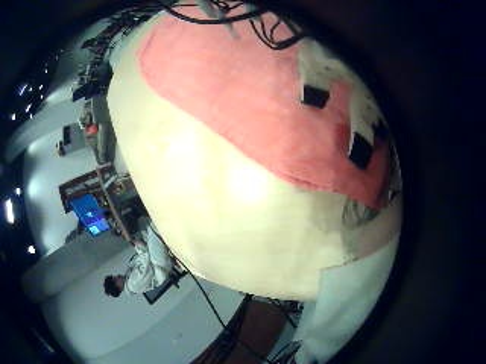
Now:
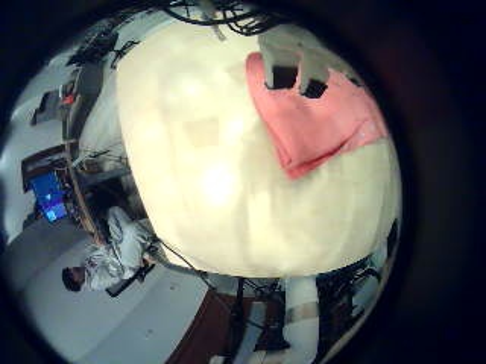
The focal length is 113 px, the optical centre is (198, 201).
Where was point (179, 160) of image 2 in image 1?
[155, 172]
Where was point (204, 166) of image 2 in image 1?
[170, 173]
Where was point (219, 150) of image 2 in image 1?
[175, 154]
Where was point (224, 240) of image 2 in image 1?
[213, 250]
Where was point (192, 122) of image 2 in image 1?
[151, 134]
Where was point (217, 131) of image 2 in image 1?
[168, 134]
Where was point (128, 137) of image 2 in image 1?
[126, 160]
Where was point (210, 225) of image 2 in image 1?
[195, 233]
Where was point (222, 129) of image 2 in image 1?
[170, 131]
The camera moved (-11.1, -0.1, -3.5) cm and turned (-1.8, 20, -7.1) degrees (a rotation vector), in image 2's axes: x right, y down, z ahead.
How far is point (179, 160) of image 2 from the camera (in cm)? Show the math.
In image 1: (155, 172)
Lens distortion: small
Without the rotation = (155, 172) rotated by (1.8, -20, 7.1) degrees = (105, 152)
Disparity in x = 105 - 179 = -74 px
Pixels from centre = 105 - 198 = -93 px
Depth = (focal length × move right - pixels from centre × move ahead) / disparity = (113 × (-11.1) - (-93) × (-3.5)) / (-74) = (-1254.3 - 325.5) / (-74) = -1579.8 / (-74) = 21.3 cm
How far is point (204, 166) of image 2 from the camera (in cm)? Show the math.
In image 1: (170, 173)
Lens distortion: small
Without the rotation = (170, 173) rotated by (1.8, -20, 7.1) degrees = (127, 158)
Disparity in x = 127 - 204 = -77 px
Pixels from centre = 127 - 198 = -71 px
Depth = (focal length × move right - pixels from centre × move ahead) / disparity = (113 × (-11.1) - (-71) × (-3.5)) / (-77) = (-1254.3 - 248.5) / (-77) = -1502.8 / (-77) = 19.5 cm
